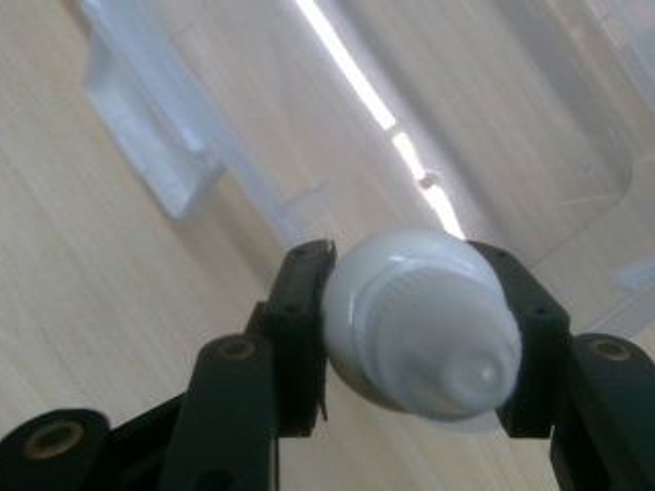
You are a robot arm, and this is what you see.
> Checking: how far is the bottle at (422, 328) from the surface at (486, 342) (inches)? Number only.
0.4
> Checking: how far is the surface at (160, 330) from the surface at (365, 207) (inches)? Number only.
5.0
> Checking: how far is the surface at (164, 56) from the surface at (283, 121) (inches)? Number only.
4.0
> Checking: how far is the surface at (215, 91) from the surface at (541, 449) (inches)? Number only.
10.5
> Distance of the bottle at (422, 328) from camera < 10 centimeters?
Yes
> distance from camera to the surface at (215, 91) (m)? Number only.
0.242
